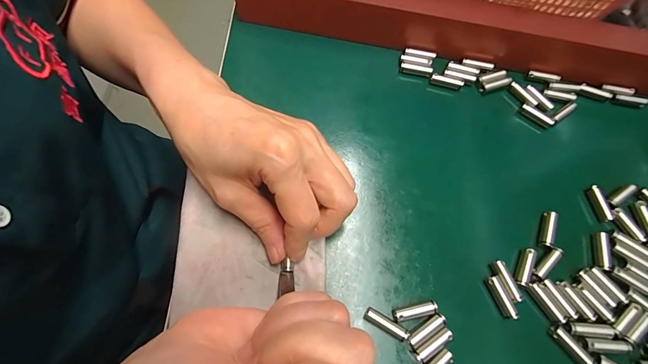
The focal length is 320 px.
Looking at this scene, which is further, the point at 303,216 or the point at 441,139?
the point at 441,139

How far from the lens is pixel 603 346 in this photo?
0.181m

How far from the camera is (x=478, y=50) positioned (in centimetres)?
26.4

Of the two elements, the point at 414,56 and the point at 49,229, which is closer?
the point at 49,229

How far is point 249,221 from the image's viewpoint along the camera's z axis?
183 millimetres

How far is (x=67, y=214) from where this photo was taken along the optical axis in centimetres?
18.3

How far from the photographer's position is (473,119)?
47.2 cm

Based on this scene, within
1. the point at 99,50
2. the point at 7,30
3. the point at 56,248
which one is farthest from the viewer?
the point at 99,50

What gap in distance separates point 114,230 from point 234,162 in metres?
0.140

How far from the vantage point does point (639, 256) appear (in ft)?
0.667

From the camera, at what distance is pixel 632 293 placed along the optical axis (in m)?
0.194

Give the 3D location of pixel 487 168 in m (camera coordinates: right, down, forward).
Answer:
(0.258, -0.021, 0.507)

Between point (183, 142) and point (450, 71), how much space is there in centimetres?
20.4

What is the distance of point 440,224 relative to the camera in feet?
1.886

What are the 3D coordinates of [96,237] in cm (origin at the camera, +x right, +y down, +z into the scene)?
(-15.0, 3.6, 21.2)

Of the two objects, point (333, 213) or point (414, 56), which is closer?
point (333, 213)

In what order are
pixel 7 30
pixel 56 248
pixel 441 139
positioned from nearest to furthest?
pixel 7 30 → pixel 56 248 → pixel 441 139

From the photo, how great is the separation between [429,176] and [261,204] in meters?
0.430

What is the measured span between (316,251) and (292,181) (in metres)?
0.062

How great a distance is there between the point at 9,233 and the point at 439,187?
531 millimetres

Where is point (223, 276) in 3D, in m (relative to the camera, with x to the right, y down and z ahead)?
(-0.058, 0.055, 0.186)

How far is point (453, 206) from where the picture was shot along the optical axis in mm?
552

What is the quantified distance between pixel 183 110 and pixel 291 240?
9.1cm
